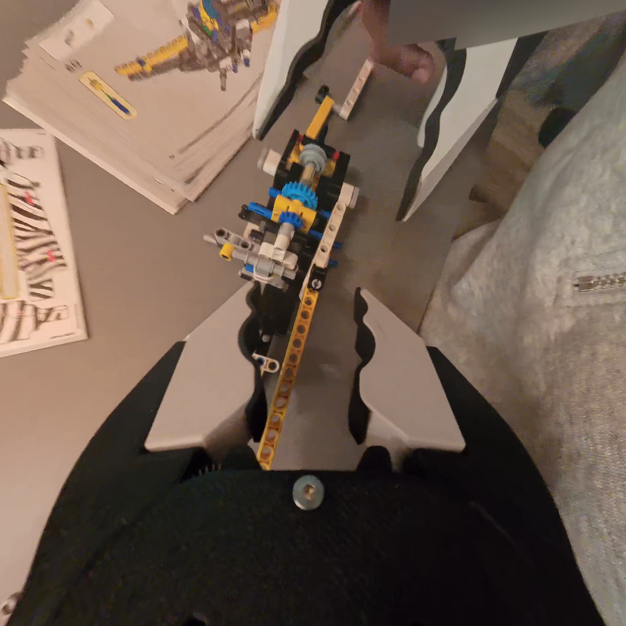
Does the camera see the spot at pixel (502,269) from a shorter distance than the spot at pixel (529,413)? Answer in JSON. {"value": false}
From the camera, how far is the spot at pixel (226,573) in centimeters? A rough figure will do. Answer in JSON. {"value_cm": 4}
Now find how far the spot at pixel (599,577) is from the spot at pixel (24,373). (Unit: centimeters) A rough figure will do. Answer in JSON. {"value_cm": 28}
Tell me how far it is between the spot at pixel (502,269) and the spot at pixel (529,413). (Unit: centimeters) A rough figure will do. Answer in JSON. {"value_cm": 11}
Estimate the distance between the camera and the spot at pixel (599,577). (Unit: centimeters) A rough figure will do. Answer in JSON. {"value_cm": 10}
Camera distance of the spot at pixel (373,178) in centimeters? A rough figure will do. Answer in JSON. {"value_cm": 24}
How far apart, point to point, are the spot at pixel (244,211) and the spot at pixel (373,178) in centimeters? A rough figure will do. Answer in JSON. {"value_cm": 13}
